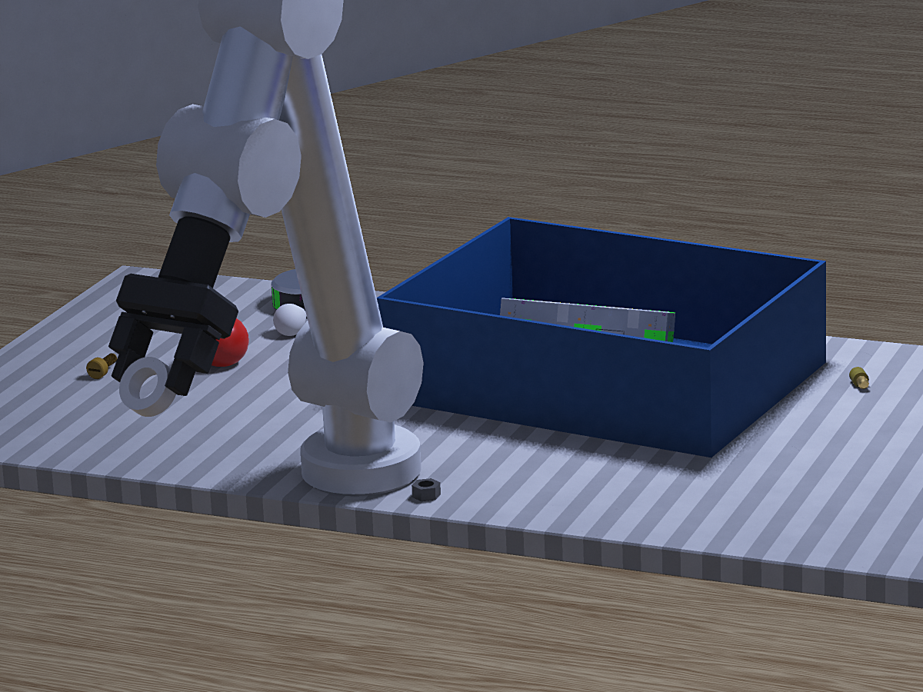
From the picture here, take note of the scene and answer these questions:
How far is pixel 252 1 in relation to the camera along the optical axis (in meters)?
2.997

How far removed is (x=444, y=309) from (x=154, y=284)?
48.9 centimetres

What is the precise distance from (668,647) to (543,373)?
1.270 meters

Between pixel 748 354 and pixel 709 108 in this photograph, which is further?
pixel 709 108

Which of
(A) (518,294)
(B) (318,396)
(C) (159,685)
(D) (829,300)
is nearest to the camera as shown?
(B) (318,396)

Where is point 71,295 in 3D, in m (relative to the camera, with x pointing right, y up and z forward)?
(-0.745, 0.096, 6.076)

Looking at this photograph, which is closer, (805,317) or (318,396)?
(318,396)

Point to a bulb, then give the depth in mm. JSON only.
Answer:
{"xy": [289, 319], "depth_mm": 3673}

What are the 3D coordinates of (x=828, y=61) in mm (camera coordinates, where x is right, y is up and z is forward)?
(855, 663, 7392)

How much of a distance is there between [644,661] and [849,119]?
105.20 inches

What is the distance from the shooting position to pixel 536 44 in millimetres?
7626

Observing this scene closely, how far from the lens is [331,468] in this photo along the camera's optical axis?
3240mm

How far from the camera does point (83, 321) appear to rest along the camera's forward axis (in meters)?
3.772

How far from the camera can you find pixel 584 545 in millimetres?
3133

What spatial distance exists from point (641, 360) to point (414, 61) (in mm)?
4189

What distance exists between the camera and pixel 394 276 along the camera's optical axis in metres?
6.105

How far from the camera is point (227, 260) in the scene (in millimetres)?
6234

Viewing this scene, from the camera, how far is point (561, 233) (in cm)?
365.8
